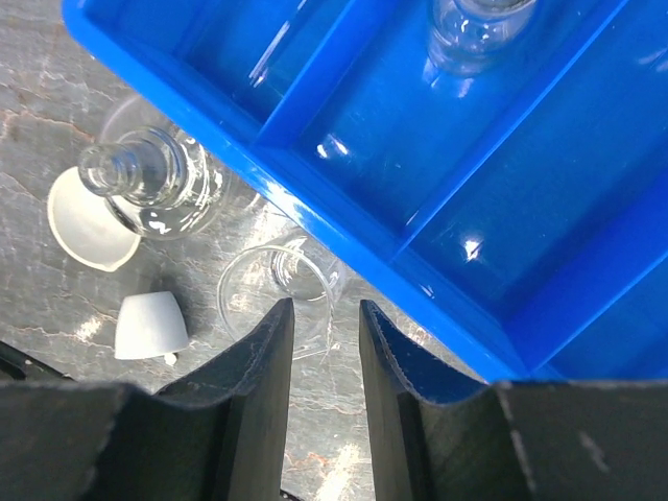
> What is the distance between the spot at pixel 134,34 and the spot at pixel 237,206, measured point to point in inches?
4.1 inches.
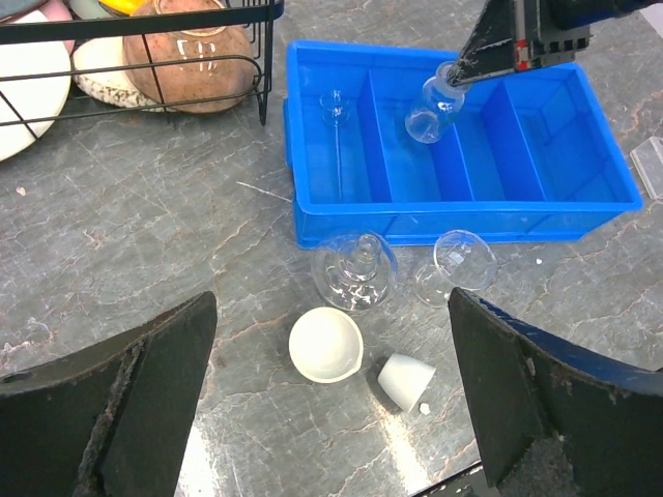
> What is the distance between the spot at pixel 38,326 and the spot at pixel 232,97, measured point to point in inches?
10.6 inches.
